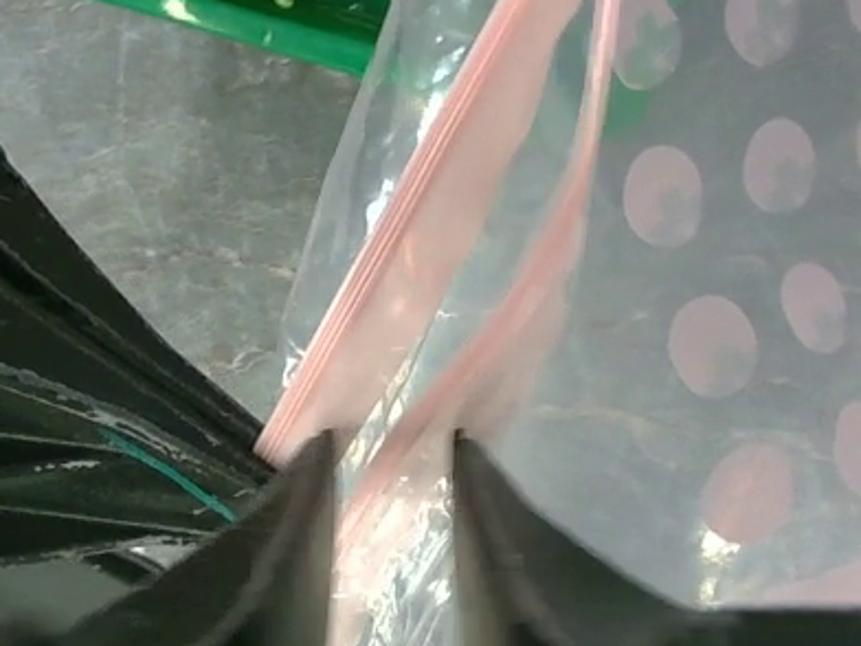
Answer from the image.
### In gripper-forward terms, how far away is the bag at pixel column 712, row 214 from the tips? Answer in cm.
14.4 cm.

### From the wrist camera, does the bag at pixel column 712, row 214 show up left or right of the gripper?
Right.

